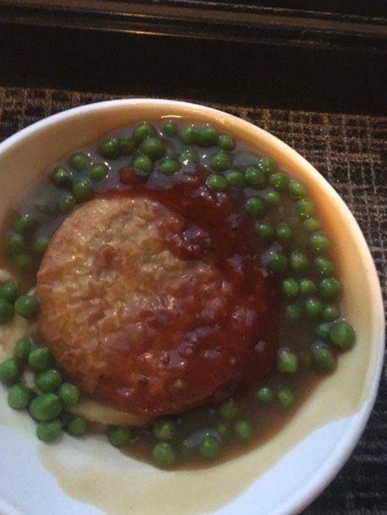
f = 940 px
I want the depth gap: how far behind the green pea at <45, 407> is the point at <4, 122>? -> It's 94 mm farther away.
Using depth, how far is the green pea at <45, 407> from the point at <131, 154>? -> Around 103 mm.
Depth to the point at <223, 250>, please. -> About 344 mm from the camera.
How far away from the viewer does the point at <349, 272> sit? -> Its depth is about 346 mm.
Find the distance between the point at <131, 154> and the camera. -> Around 362 mm.
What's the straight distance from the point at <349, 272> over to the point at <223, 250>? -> It comes to 47 mm.
